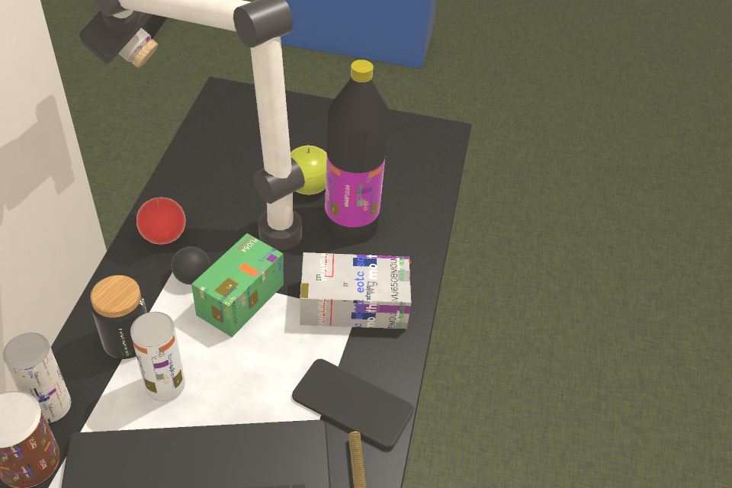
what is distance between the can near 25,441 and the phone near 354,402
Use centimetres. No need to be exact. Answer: Best guess: 41 centimeters.
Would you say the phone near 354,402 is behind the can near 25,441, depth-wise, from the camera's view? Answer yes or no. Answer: yes
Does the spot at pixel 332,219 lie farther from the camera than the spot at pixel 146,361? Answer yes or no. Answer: yes
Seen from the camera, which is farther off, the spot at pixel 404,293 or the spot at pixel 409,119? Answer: The spot at pixel 409,119, by depth.
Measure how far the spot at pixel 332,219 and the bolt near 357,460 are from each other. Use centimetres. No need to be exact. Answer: 40 centimeters or so.
